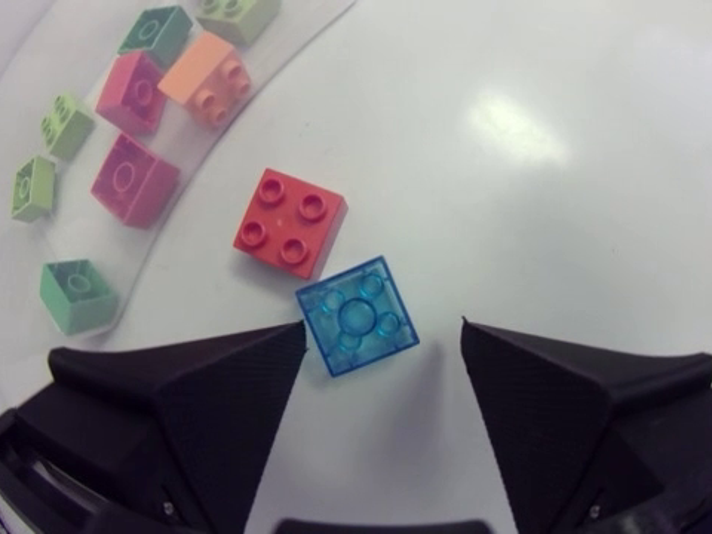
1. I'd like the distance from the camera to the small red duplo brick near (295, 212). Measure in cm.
~11.3 cm
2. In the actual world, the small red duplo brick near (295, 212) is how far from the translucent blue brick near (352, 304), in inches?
~1.5 in
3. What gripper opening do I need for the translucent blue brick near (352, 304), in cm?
~3.2 cm
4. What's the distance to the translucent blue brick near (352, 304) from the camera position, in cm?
~10.9 cm
